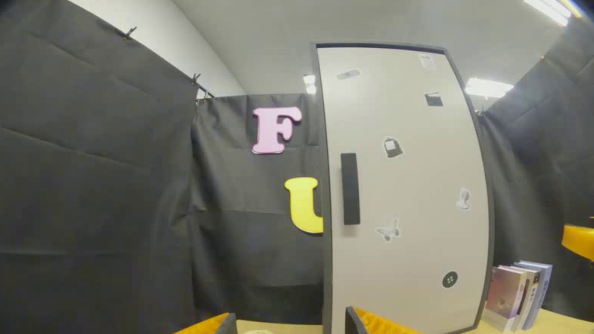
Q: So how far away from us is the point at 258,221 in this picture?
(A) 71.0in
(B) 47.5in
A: B
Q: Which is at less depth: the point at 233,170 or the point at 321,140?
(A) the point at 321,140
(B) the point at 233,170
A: A
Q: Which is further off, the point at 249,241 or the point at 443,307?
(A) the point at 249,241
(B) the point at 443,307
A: A
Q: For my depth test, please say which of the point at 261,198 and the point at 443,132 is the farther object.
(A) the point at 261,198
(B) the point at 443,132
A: A
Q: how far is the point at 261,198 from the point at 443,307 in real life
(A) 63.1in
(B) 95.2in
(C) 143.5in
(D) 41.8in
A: D
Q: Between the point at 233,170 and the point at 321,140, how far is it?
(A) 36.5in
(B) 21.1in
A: A
